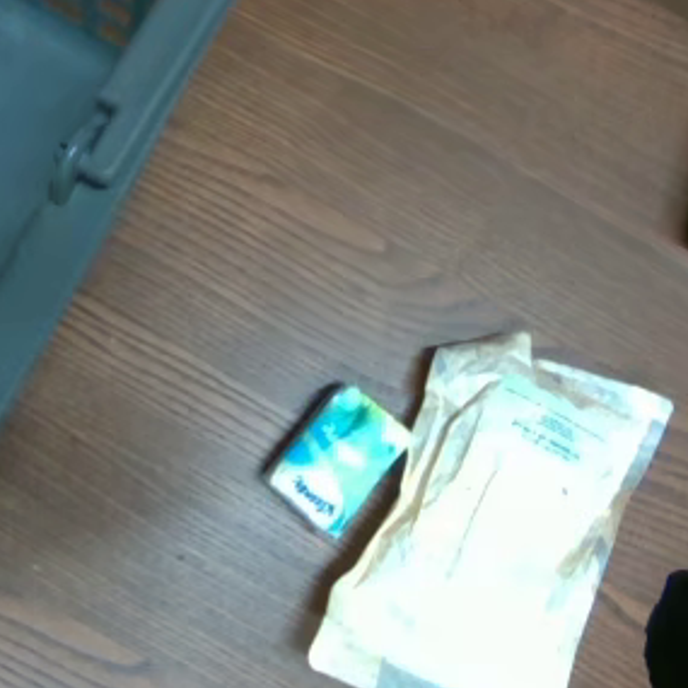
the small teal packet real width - 50 mm
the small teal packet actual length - 73 mm
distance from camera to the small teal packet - 440 mm
